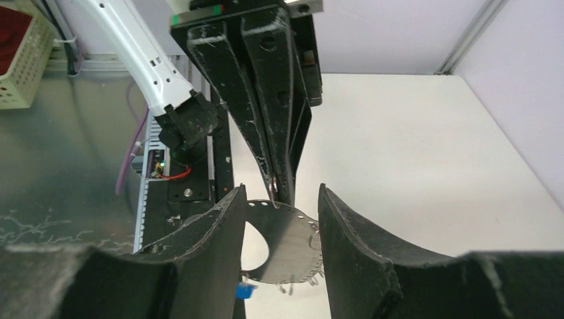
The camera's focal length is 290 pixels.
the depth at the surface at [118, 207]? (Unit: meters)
0.479 m
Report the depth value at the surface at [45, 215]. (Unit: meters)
0.453 m
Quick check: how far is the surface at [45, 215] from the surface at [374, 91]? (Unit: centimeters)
74.5 cm
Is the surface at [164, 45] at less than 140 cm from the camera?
yes
